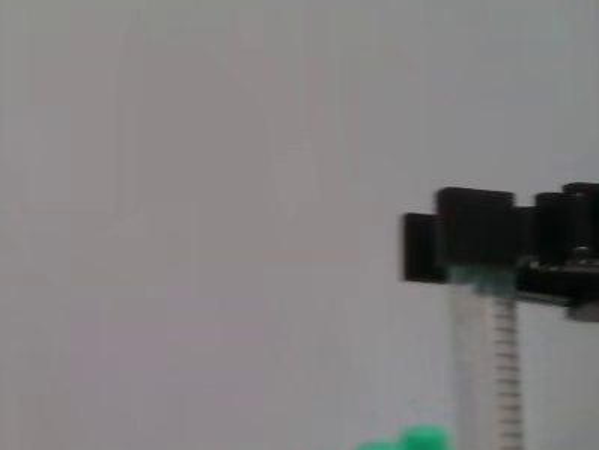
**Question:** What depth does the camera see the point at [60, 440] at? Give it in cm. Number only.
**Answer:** 48.4

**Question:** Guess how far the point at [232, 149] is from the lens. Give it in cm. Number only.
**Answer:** 56.0

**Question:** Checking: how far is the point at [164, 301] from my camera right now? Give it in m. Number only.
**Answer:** 0.525

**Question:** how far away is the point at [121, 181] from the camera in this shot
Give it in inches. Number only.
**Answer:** 20.1

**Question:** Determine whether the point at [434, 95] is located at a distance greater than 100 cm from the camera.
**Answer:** No.

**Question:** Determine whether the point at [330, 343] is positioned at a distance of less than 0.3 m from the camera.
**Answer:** No.

